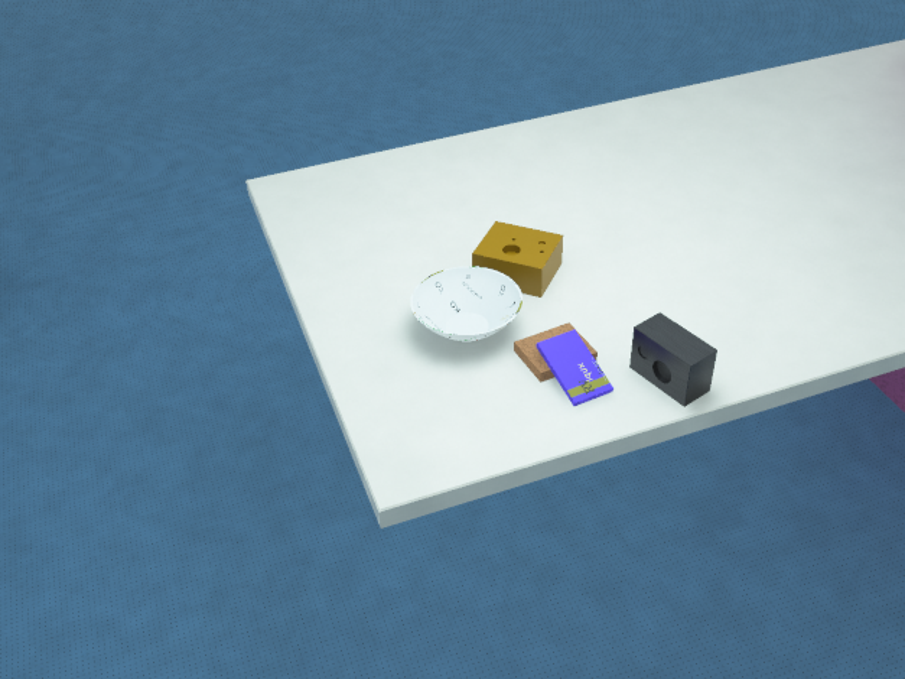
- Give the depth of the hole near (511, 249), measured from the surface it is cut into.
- 1.2 centimetres
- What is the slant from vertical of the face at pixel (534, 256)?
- 90°
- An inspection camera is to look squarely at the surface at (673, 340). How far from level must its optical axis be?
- 90°
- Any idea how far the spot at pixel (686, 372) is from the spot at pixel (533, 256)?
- 27.5 centimetres
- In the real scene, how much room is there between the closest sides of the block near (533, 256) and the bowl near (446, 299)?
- 2.2 centimetres
